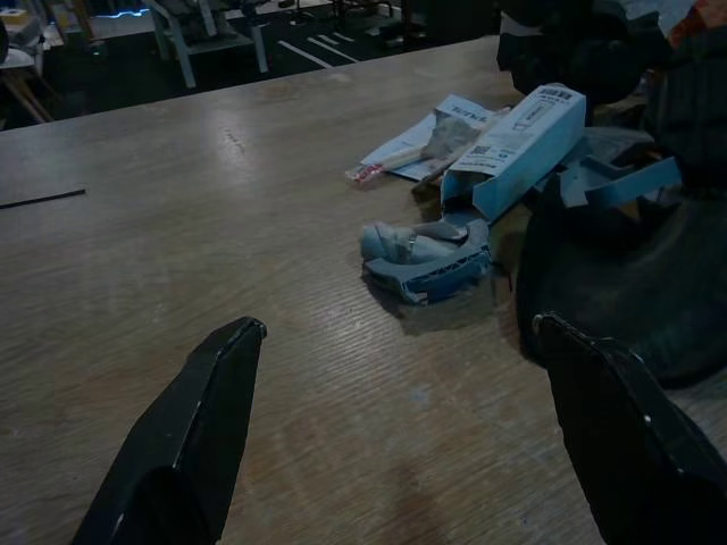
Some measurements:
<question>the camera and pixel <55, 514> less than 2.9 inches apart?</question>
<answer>No.</answer>
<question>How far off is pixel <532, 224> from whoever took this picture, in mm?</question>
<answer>227 millimeters.</answer>
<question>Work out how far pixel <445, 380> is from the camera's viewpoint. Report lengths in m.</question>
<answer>0.185 meters.</answer>
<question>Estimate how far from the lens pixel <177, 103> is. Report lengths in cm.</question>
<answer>47.0 centimeters.</answer>
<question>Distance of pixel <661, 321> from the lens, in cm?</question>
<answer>18.8 centimeters.</answer>
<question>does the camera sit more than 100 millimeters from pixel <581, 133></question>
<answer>Yes.</answer>
